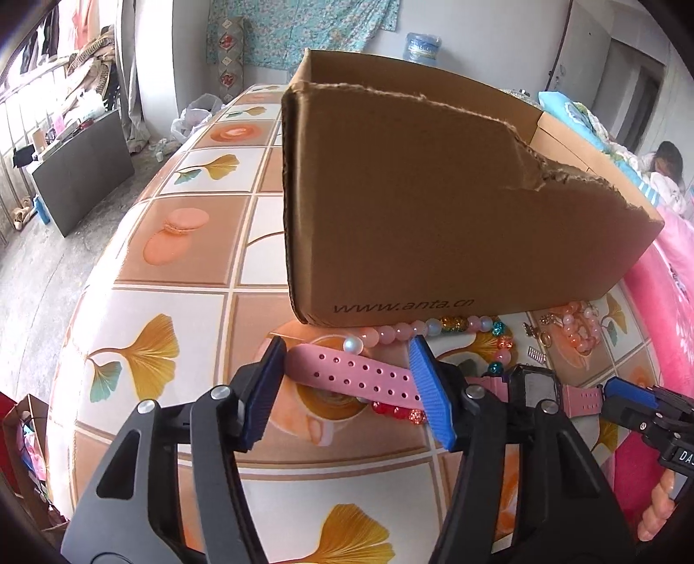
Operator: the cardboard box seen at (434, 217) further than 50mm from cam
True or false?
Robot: true
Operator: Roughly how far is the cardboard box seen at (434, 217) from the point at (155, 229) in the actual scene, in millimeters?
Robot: 196
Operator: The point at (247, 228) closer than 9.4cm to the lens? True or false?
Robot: false
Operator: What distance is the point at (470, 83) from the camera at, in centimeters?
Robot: 21.4
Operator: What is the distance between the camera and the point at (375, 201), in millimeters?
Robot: 76
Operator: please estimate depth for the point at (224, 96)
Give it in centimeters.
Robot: 141.8
